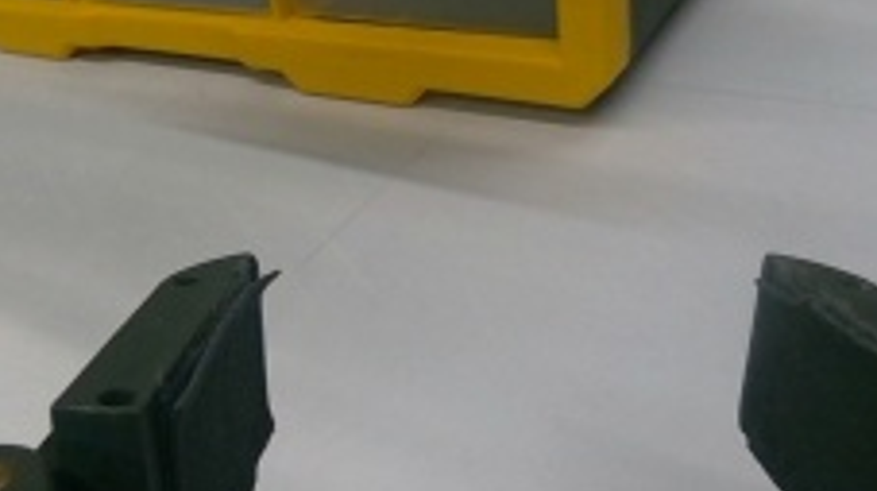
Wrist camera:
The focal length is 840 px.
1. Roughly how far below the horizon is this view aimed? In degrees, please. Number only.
36
